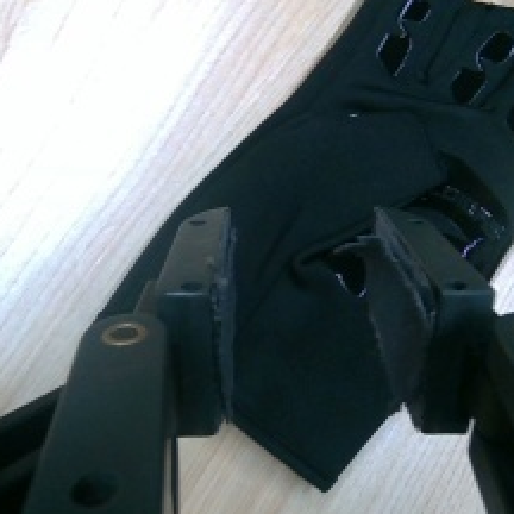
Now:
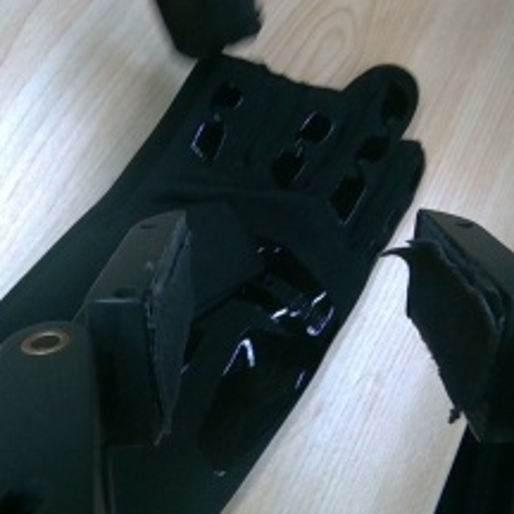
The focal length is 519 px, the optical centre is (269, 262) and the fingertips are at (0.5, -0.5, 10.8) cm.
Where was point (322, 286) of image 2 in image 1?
[499, 202]
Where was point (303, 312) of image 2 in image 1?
[481, 225]
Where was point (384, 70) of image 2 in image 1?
out of view
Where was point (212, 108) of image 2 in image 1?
[398, 19]
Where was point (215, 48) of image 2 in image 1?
out of view
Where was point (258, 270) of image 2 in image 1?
[438, 181]
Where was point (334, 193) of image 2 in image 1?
[511, 115]
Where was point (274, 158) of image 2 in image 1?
[454, 75]
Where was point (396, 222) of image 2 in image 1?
out of view
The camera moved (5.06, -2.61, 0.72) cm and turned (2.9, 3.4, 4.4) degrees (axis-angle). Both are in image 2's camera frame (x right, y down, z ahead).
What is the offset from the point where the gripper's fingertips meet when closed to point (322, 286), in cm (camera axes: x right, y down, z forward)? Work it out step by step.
Same point in image 1: (499, 202)
Lens distortion: small
Corrected for the turn = (499, 202) rotated by (-2.9, -3.4, -4.4) degrees = (458, 214)
Parallax in x = 458 - 322 = 136 px
Pixels from centre = 458 - 269 = 189 px
Depth = (focal length * move right - pixels from centre * move ahead) / parallax = (519 * 5.06 - 189 * 0.72) / 136 = (2626.14 - 136.08) / 136 = 2490.06 / 136 = 18.3 cm
Right of the camera = (x - centre x) * depth / focal length = (322 - 269) * 18.3 / 519 = 1.9 cm
Down from the camera = (y - centre y) * depth / focal length = (286 - 262) * 18.3 / 519 = 0.8 cm
From the fingertips = (right, down, depth) - fingertips = (1.9, 0.8, 18.3) - (0.5, -0.5, 10.8) = (1.4, 1.3, 7.5) cm
Is that point where the fingertips would close? no
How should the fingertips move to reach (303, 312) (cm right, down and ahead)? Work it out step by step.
Same point in image 1: (481, 225)
Lens distortion: small
Corrected for the turn = (481, 225) rotated by (-2.9, -3.4, -4.4) degrees = (443, 237)
Parallax in x = 443 - 303 = 140 px
Pixels from centre = 443 - 269 = 174 px
Depth = (focal length * move right - pixels from centre * move ahead) / parallax = (519 * 5.06 - 174 * 0.72) / 140 = (2626.14 - 125.28) / 140 = 2500.86 / 140 = 17.9 cm
Right of the camera = (x - centre x) * depth / focal length = (303 - 269) * 17.9 / 519 = 1.2 cm
Down from the camera = (y - centre y) * depth / focal length = (312 - 262) * 17.9 / 519 = 1.7 cm
From the fingertips = (right, down, depth) - fingertips = (1.2, 1.7, 17.9) - (0.5, -0.5, 10.8) = (0.7, 2.2, 7.1) cm
Is that point where the fingertips would close? no
